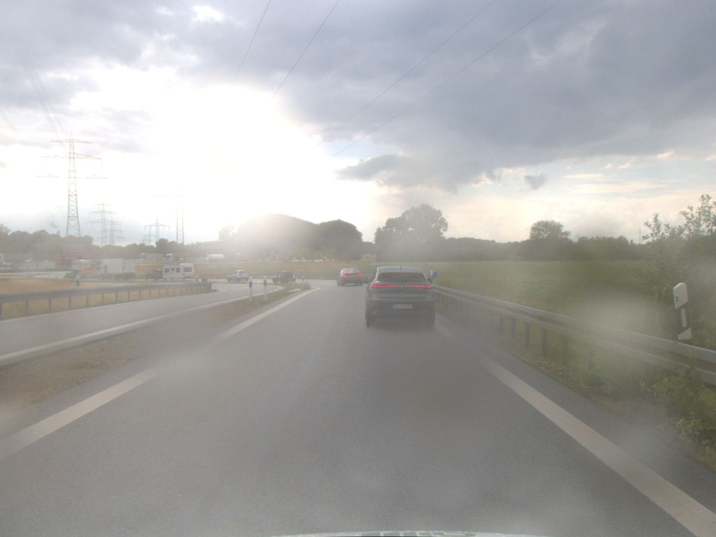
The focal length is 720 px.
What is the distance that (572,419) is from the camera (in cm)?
717

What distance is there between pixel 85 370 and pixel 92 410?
11.8 feet

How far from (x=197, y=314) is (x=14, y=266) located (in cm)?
1576

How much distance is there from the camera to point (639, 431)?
269 inches

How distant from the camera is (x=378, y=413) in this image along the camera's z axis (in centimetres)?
761

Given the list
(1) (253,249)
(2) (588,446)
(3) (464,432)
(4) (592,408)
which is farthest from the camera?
(1) (253,249)

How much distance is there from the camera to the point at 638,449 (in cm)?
594

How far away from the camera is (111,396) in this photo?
8354mm

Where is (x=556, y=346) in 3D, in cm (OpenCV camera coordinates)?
(362, 135, 1304)

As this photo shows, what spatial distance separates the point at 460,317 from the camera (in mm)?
20953

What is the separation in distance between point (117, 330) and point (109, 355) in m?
4.12

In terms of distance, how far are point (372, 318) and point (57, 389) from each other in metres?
9.06

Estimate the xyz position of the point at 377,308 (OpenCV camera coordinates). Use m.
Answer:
(0.48, 0.90, 17.32)

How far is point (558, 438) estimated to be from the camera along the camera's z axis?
20.7 feet

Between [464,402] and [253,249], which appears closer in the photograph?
[464,402]

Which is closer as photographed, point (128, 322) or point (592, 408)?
point (592, 408)

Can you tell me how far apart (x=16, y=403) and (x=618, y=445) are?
6.33m

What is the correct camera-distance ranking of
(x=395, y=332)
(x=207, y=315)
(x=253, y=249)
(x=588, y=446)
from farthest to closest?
(x=253, y=249) → (x=207, y=315) → (x=395, y=332) → (x=588, y=446)

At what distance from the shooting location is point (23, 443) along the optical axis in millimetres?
6214

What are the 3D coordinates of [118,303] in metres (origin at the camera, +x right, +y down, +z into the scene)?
(-11.08, 1.56, 33.88)

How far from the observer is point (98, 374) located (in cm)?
1051

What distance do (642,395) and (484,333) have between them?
28.3ft

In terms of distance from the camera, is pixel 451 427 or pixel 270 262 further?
pixel 270 262
